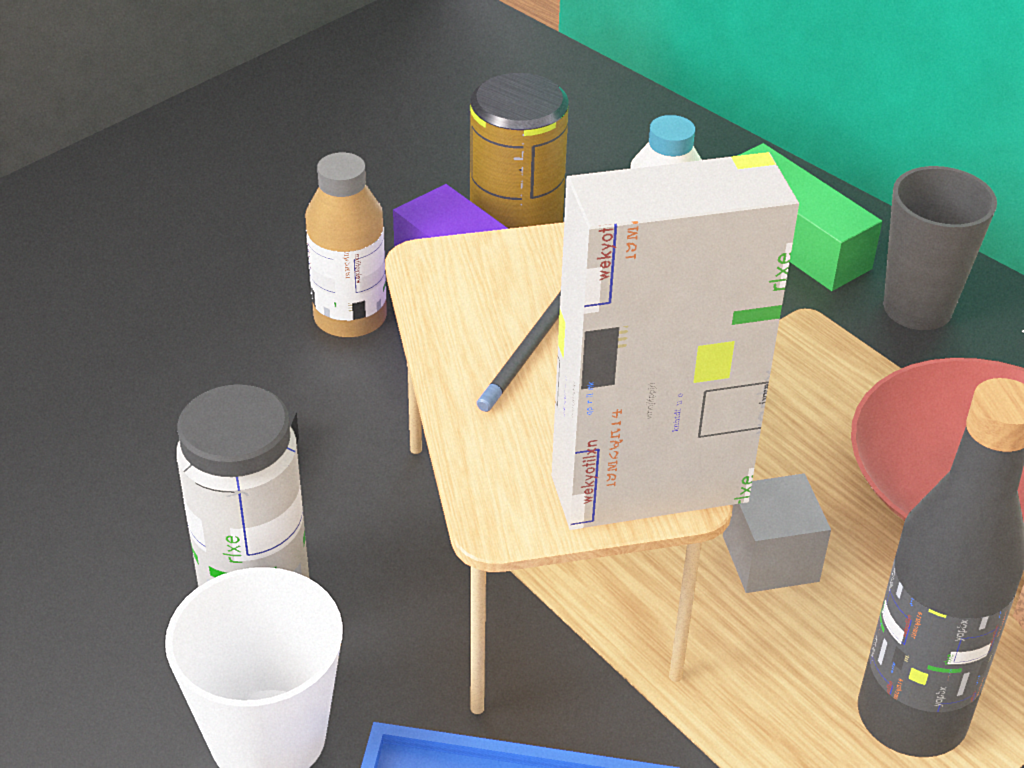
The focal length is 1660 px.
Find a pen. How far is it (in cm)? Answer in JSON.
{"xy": [520, 356], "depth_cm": 87.4}
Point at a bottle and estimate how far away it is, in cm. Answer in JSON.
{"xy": [346, 249], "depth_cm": 106.7}
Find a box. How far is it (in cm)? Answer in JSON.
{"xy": [667, 335], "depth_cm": 72.2}
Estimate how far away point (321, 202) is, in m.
1.059
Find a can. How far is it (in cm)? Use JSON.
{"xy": [519, 149], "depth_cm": 110.5}
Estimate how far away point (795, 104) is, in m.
1.507
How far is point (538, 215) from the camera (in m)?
1.147
